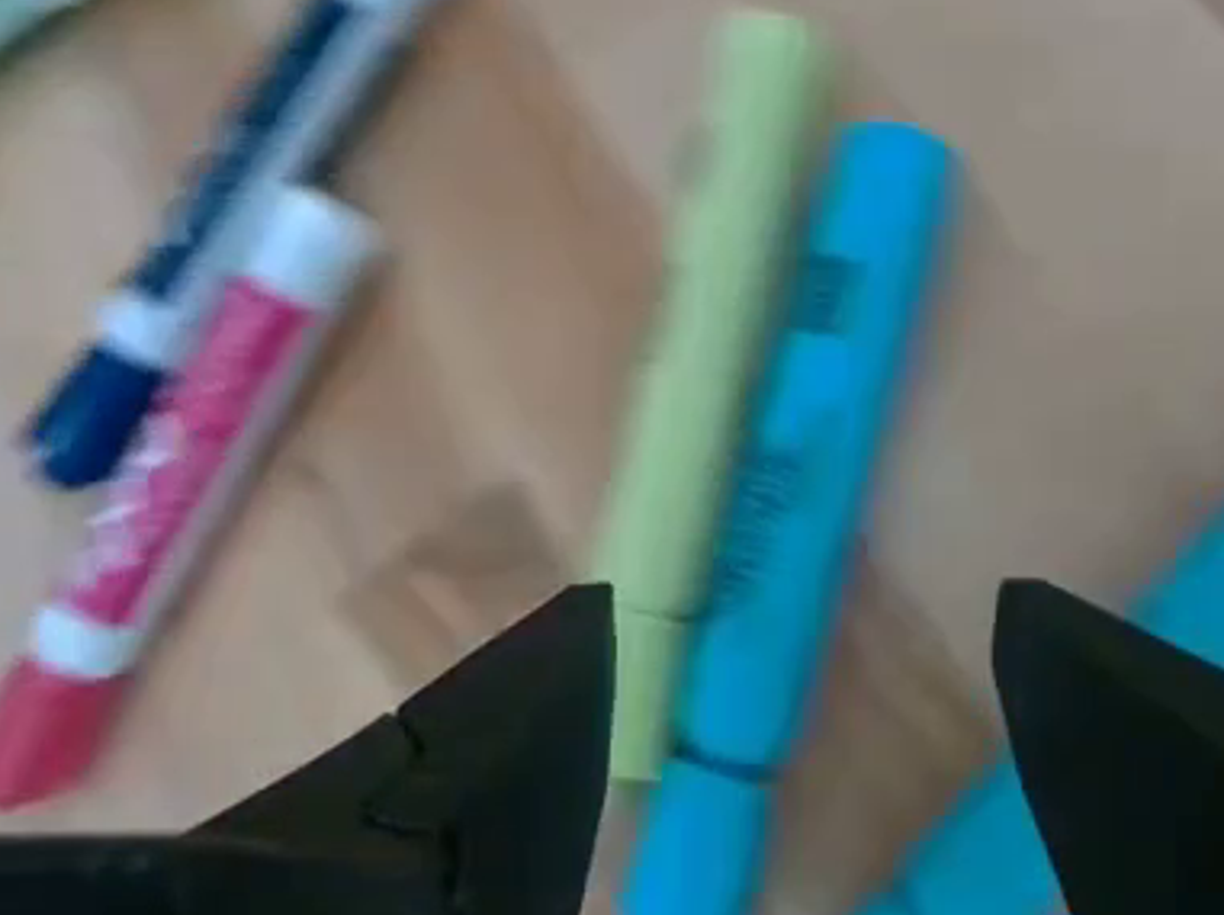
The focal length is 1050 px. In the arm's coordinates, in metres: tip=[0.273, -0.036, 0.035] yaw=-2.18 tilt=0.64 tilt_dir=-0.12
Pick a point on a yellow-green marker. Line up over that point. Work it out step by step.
Yellow-green marker: at (730, 255)
Spot straight below the gripper: (897, 645)
Gap right in the image ~ -0.020 m
Gap up in the image ~ 0.057 m
Image right, in the arm's axes = (cos(yaw), sin(yaw)) = (cos(-2.18), sin(-2.18)) = (-0.572, -0.820)
Image up, in the arm's axes = (-sin(yaw), cos(yaw)) = (0.820, -0.572)
Move = gap right * image right + gap up * image up = -0.020 * (-0.572, -0.820) + 0.057 * (0.820, -0.572) = (0.058, -0.016) m
New position = tip + move = (0.273, -0.036) + (0.058, -0.016) = (0.331, -0.052) m
Length of the move = sqrt(0.058**2 + (-0.016)**2) = 0.060 m
Already lined up (within 0.02 m)? 0.060 >= 0.02, so no
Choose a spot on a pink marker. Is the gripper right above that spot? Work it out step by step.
Pink marker: at (40, 730)
Spot straight below the gripper: (897, 645)
Gap right in the image ~ -0.143 m
Gap up in the image ~ -0.014 m
Image right, in the arm's axes = (cos(yaw), sin(yaw)) = (cos(-2.18), sin(-2.18)) = (-0.572, -0.820)
Image up, in the arm's axes = (-sin(yaw), cos(yaw)) = (0.820, -0.572)
Move = gap right * image right + gap up * image up = -0.143 * (-0.572, -0.820) + (-0.014) * (0.820, -0.572) = (0.070, 0.125) m
New position = tip + move = (0.273, -0.036) + (0.070, 0.125) = (0.343, 0.089) m
Length of the move = sqrt(0.070**2 + 0.125**2) = 0.143 m
Lined up (within 0.02 m)? 0.143 >= 0.02, so no
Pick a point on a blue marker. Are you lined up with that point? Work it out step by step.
Blue marker: at (881, 216)
Spot straight below the gripper: (897, 645)
Gap right in the image ~ 0.003 m
Gap up in the image ~ 0.061 m
Image right, in the arm's axes = (cos(yaw), sin(yaw)) = (cos(-2.18), sin(-2.18)) = (-0.572, -0.820)
Image up, in the arm's axes = (-sin(yaw), cos(yaw)) = (0.820, -0.572)
Move = gap right * image right + gap up * image up = 0.003 * (-0.572, -0.820) + 0.061 * (0.820, -0.572) = (0.048, -0.037) m
New position = tip + move = (0.273, -0.036) + (0.048, -0.037) = (0.321, -0.073) m
Length of the move = sqrt(0.048**2 + (-0.037)**2) = 0.061 m
Lined up (within 0.02 m)? 0.061 >= 0.02, so no
